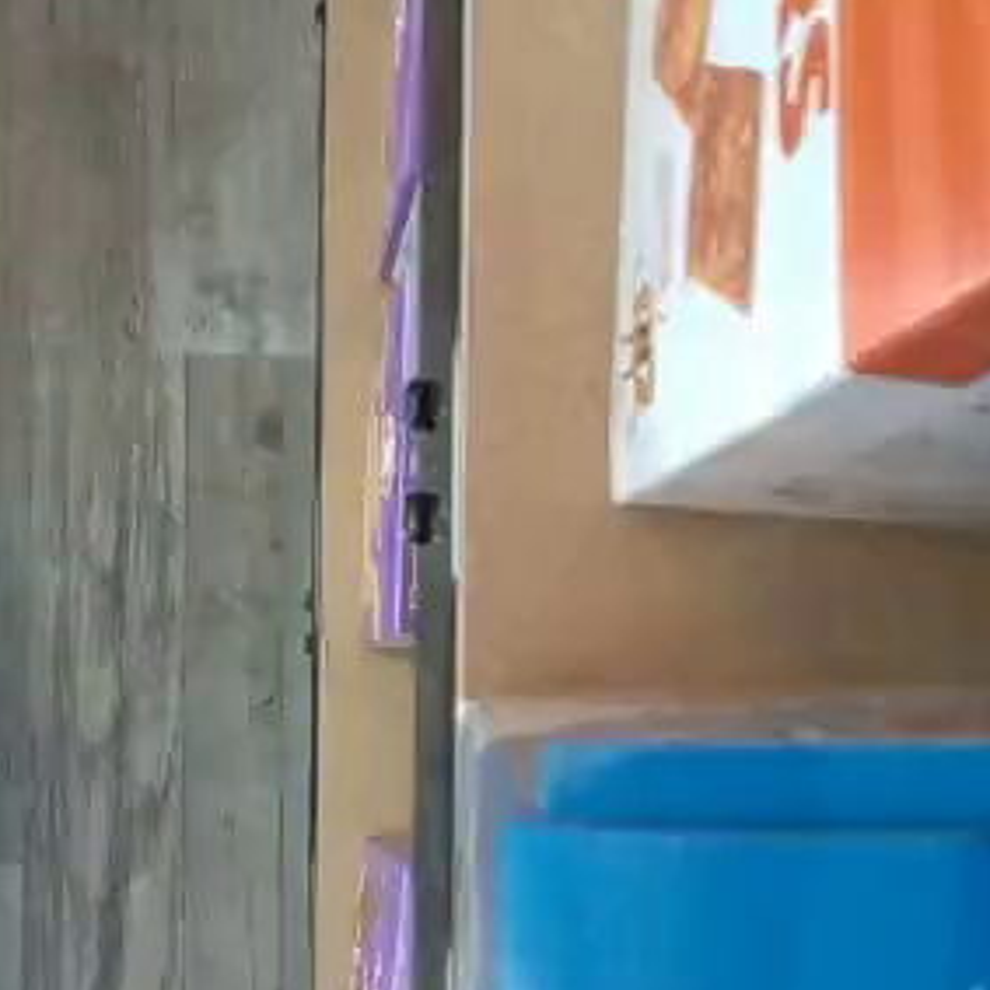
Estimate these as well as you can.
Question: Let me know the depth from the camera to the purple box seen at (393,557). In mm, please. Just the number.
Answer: 787

